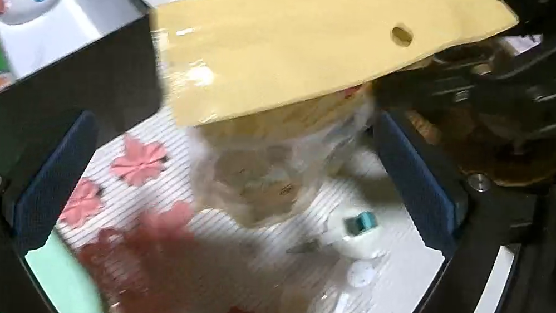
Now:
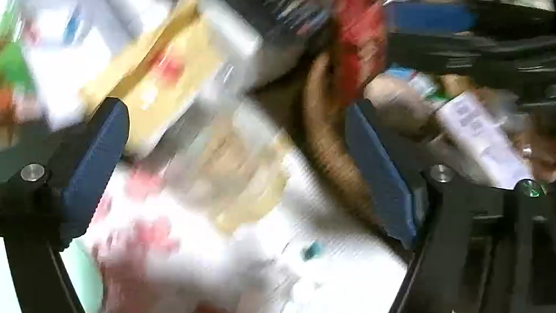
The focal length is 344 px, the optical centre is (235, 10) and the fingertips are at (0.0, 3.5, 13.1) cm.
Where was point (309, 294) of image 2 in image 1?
[368, 279]
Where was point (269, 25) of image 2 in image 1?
out of view
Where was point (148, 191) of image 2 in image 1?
[151, 172]
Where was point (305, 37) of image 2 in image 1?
out of view
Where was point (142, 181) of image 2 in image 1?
[142, 161]
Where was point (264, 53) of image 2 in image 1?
out of view
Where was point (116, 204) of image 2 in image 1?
[109, 191]
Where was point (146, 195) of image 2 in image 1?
[149, 177]
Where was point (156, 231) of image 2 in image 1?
[166, 220]
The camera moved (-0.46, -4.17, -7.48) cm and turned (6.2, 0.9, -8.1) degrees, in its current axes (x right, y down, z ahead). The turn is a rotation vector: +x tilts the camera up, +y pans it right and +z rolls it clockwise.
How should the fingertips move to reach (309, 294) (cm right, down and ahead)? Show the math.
Same point in image 1: (368, 279)
Lens distortion: too large to triangulate
Estimated depth: about 22.9 cm
Right of the camera: about 6.7 cm
Down from the camera: about 26.0 cm
From the fingertips = (right, down, depth) - fingertips = (6.7, 26.0, 22.9) - (0.0, 3.5, 13.1) = (6.7, 22.5, 9.8) cm
Would the fingertips close on that exact spot? no
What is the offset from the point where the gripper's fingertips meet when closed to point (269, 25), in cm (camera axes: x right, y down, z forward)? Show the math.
Same point in image 1: out of view, so can't triangulate
Estimated depth: about 38.9 cm
Right of the camera = (x - centre x) * depth / focal length = (269 - 235) * 38.9 / 344 = 3.8 cm
Down from the camera = (y - centre y) * depth / focal length = (25 - 10) * 38.9 / 344 = 1.7 cm
From the fingertips = (right, down, depth) - fingertips = (3.8, 1.7, 38.9) - (0.0, 3.5, 13.1) = (3.8, -1.8, 25.8) cm
Would the fingertips close on that exact spot? no
